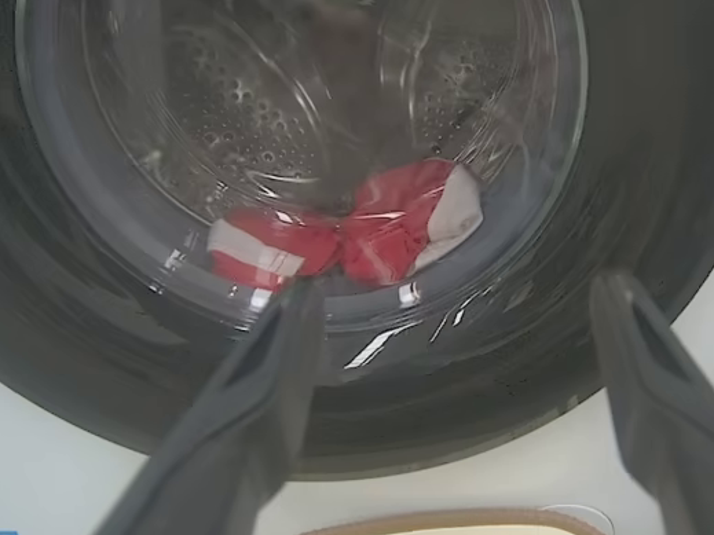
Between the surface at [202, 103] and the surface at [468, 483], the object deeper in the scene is the surface at [468, 483].
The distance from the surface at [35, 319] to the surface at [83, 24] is 171 mm.
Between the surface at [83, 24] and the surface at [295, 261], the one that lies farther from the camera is the surface at [295, 261].
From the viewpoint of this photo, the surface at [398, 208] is 482 mm away.
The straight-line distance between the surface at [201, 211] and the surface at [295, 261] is 73 mm.
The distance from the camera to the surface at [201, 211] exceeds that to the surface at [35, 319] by 67 mm.
